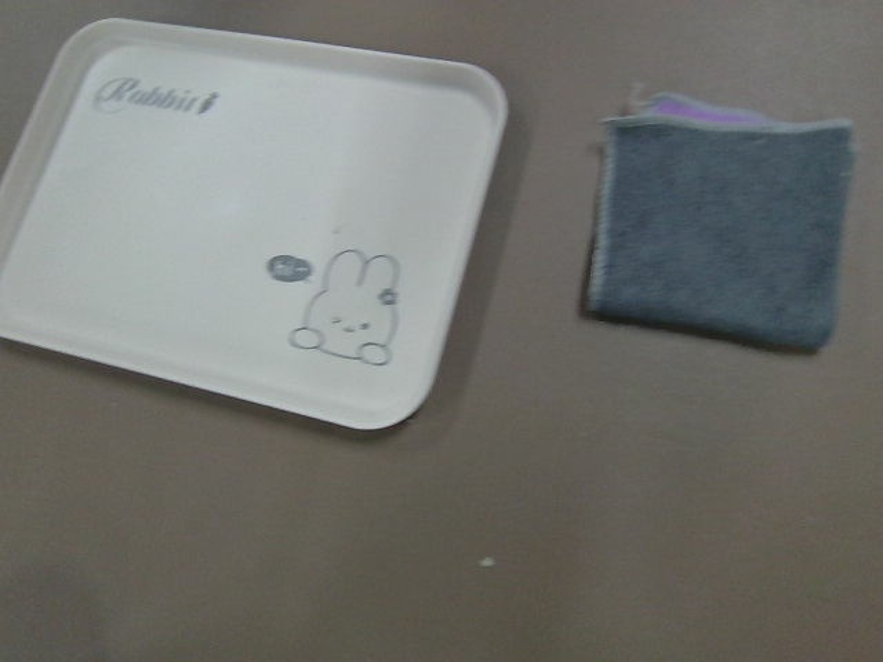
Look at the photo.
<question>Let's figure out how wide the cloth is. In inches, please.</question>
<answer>4.8 inches.</answer>
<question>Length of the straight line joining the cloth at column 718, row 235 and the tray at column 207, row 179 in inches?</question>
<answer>11.9 inches.</answer>
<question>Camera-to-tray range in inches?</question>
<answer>15.7 inches.</answer>
